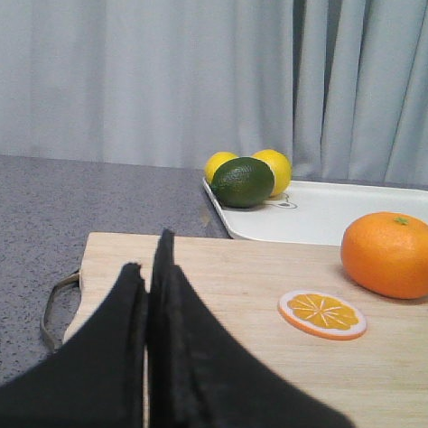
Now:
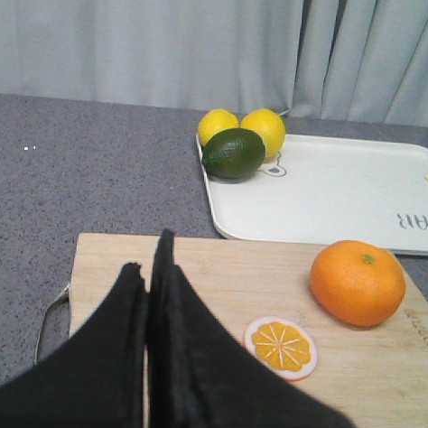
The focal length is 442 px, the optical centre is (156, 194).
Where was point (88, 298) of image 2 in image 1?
[101, 274]
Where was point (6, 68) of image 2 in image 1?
[18, 130]
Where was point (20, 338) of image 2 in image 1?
[24, 312]
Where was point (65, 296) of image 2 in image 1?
[75, 278]
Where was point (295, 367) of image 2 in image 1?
[342, 326]
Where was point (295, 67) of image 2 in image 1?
[292, 125]
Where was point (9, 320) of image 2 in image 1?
[12, 298]
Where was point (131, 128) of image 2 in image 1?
[137, 177]
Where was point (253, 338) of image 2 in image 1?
[289, 304]
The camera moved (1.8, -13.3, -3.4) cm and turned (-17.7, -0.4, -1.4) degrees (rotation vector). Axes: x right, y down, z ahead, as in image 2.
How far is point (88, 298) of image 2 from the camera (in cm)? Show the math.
Match in image 1: (101, 274)
Lens distortion: small
Without the rotation = (101, 274) rotated by (17.7, 0.4, 1.4) degrees = (104, 135)
Shift in y = 135 - 298 = -163 px
Pixels from centre = 135 - 194 = -59 px
Depth = (focal length * move down - pixels from centre * move ahead) / shift = (442 * (-13.3) - (-59) * (-3.4)) / (-163) = (-5878.6 - 200.6) / (-163) = -6079.2 / (-163) = 37.3 cm
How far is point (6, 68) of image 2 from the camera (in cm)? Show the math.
Match in image 1: (18, 130)
Lens distortion: small
Without the rotation = (18, 130) rotated by (17.7, 0.4, 1.4) degrees = (11, -25)
Shift in y = -25 - 68 = -93 px
Pixels from centre = -25 - 194 = -219 px
Depth = (focal length * move down - pixels from centre * move ahead) / shift = (442 * (-13.3) - (-219) * (-3.4)) / (-93) = (-5878.6 - 744.6) / (-93) = -6623.2 / (-93) = 71.2 cm
